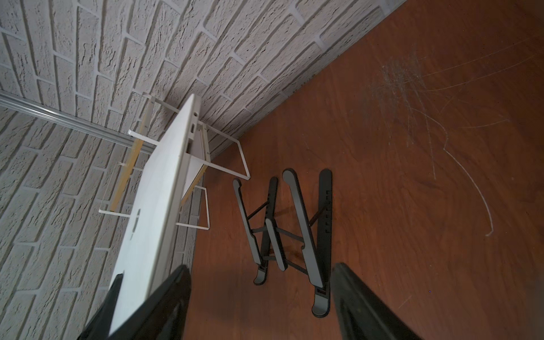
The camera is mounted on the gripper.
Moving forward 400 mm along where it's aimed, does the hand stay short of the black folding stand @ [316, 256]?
No.
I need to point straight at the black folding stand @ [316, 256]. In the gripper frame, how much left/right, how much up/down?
93 mm right, then 197 mm down.
